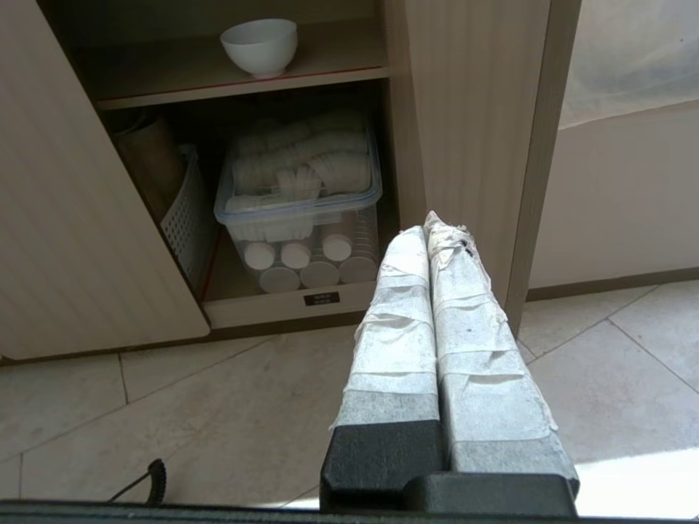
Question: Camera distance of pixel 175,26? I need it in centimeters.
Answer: 92.8 centimeters.

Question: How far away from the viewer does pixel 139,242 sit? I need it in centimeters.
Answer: 80.8 centimeters.

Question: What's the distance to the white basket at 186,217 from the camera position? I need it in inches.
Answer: 39.1 inches.

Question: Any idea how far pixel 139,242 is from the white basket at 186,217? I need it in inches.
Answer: 7.7 inches.

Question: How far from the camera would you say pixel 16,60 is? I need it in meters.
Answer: 0.604 meters.

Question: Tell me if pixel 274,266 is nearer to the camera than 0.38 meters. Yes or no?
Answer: No.

